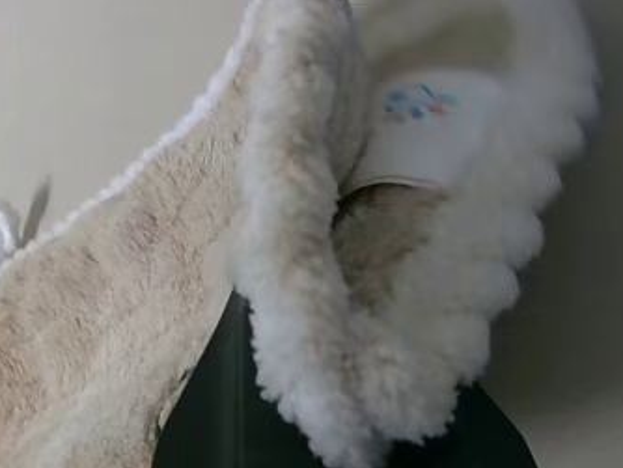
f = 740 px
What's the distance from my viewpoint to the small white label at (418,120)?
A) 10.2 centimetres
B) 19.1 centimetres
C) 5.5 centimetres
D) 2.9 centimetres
A
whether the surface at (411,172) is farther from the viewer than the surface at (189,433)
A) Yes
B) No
A
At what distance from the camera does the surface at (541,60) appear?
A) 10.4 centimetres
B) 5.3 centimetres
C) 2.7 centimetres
A
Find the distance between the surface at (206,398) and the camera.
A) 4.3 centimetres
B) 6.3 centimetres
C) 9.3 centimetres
B
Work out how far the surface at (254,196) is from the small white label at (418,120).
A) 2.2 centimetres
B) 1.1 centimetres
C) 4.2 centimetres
C
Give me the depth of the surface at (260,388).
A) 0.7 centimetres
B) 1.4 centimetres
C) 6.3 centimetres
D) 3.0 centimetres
C
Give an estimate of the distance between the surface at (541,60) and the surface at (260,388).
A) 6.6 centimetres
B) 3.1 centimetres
A
